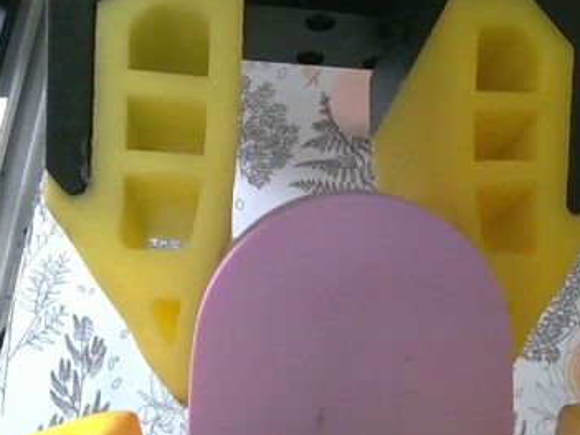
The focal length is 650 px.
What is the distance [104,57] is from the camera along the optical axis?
0.285ft

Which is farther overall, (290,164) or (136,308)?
(290,164)

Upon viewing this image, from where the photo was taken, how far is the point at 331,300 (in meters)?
0.077

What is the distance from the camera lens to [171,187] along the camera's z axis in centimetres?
9.1

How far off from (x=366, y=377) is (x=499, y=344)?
0.017 meters

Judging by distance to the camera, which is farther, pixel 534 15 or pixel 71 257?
pixel 71 257

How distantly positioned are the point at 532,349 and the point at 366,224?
28.7 cm

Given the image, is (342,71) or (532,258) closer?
(532,258)

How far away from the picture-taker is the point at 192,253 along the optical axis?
90mm

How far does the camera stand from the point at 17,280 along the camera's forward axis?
0.353 metres

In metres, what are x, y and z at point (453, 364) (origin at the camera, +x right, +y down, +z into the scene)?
(0.020, 0.018, 0.077)

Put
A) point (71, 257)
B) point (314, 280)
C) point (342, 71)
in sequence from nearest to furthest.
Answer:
point (314, 280)
point (71, 257)
point (342, 71)

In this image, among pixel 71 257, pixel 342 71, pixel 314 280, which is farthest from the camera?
pixel 342 71

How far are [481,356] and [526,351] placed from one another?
277mm

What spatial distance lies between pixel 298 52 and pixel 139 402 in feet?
0.769

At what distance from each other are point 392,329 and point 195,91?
0.041m

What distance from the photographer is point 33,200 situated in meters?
0.371

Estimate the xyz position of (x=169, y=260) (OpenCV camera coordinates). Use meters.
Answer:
(-0.016, 0.006, 0.090)

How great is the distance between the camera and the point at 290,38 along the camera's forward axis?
140mm

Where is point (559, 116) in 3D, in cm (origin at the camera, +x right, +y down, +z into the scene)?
(4.1, -1.5, 9.4)

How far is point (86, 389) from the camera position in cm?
33.0

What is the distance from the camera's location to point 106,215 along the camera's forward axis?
0.291 ft

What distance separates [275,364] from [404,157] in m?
0.057
